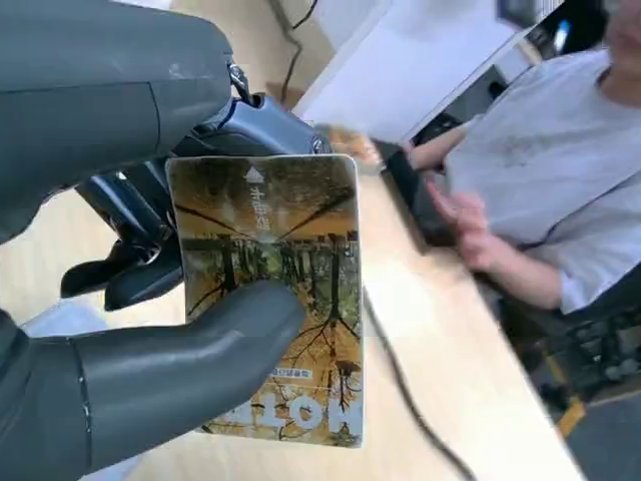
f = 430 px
- foreground pick, the spot at (531, 356) vs the spot at (437, 155): The spot at (437, 155)
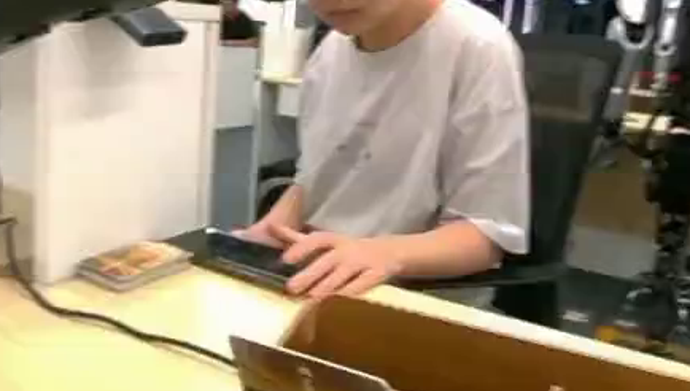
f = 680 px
- foreground pick, the spot at (492, 191) vs the spot at (552, 247): The spot at (492, 191)
